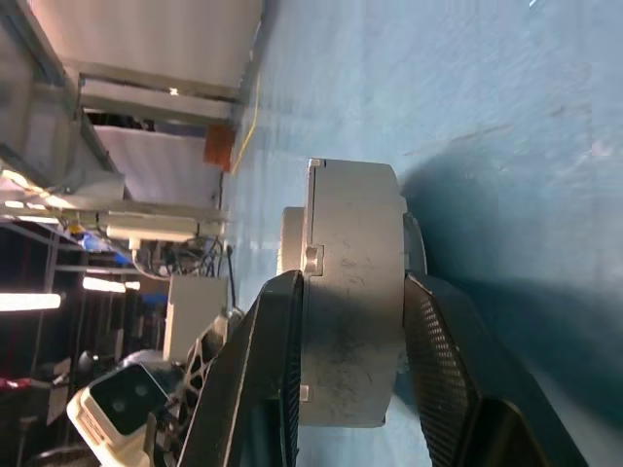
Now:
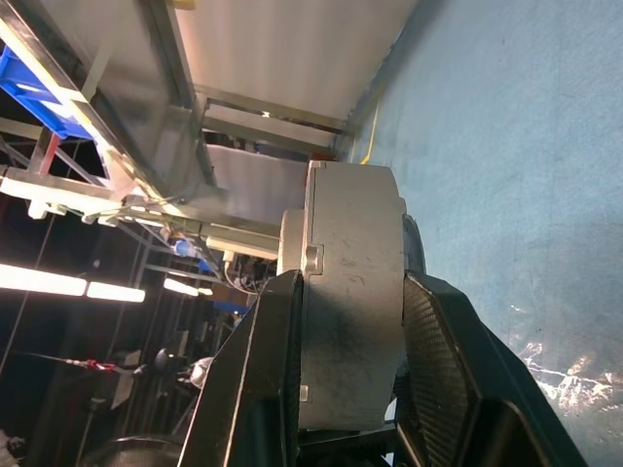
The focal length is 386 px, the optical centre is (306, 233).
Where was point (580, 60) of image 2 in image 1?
out of view
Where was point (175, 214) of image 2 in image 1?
[64, 206]
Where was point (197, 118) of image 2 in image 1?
[71, 96]
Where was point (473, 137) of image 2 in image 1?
[317, 84]
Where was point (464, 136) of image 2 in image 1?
[312, 85]
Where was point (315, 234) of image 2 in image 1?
moved
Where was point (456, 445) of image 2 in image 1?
on the gripper
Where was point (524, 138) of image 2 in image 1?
[348, 76]
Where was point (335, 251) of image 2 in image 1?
moved
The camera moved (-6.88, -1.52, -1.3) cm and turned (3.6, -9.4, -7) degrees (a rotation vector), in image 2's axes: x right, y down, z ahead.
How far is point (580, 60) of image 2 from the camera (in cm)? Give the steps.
In image 1: out of view, so can't triangulate
Estimated depth ≈ 22.6 cm
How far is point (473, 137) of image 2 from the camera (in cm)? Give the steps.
In image 1: (317, 84)
Lens distortion: small
Corrected for the turn = (317, 84) rotated by (-3.6, 9.4, 7) degrees = (397, 115)
Shift in x = 397 - 473 = -76 px
Pixels from centre = 397 - 306 = 91 px
Depth = (focal length * move right - pixels from centre * move ahead) / shift = (386 * (-6.88) - 91 * (-1.3)) / (-76) = (-2655.68 - (-118.3)) / (-76) = -2537.38 / (-76) = 33.4 cm
